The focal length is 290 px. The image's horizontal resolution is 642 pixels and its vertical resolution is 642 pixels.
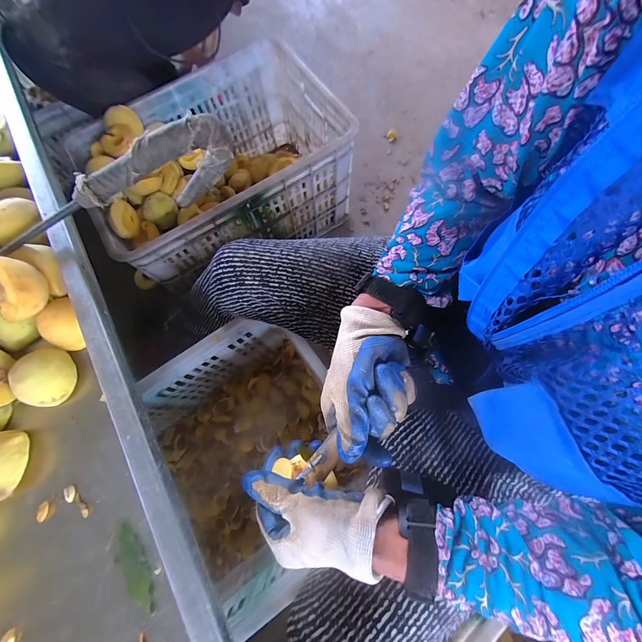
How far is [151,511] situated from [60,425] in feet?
0.582

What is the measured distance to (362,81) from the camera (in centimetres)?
100.8

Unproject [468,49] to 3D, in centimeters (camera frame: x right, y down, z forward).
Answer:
(52.4, -96.7, 104.8)

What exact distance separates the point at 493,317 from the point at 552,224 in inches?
2.61

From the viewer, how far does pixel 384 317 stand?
28.2cm

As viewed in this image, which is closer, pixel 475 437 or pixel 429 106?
pixel 475 437

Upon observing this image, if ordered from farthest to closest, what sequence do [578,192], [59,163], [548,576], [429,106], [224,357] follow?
[429,106]
[59,163]
[224,357]
[548,576]
[578,192]

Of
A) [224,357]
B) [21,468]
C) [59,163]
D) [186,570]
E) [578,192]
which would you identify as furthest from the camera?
[59,163]

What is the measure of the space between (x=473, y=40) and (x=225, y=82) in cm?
94.8

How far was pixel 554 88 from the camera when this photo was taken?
17.5 cm

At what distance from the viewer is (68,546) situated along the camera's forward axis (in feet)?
0.941

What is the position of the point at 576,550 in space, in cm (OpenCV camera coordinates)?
(17.0, 15.2, 19.6)

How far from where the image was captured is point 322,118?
676 mm

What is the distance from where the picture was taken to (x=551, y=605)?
185 mm

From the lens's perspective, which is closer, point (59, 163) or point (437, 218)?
point (437, 218)

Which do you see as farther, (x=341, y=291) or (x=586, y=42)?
(x=341, y=291)

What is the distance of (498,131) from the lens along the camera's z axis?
0.222 m

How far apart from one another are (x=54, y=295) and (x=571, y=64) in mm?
493

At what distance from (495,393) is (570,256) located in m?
0.097

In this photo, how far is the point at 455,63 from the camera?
1030 mm

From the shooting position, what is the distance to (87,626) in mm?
269

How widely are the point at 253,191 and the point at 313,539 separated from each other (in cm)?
53.0

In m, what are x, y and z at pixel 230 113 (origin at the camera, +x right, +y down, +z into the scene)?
(-0.239, -0.543, 0.773)
